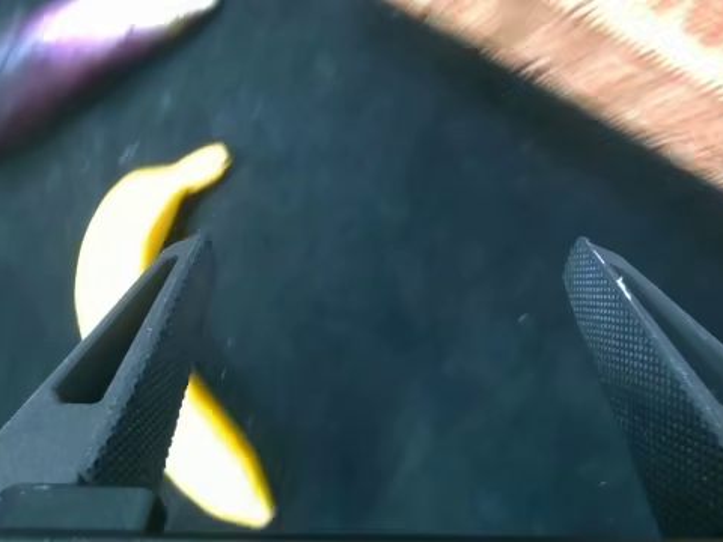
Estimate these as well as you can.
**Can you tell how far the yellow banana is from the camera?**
23.6 centimetres

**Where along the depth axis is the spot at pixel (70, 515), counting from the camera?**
6.1 centimetres

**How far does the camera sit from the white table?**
I don't see a white table.

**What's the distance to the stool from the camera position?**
I don't see any stool in this image.

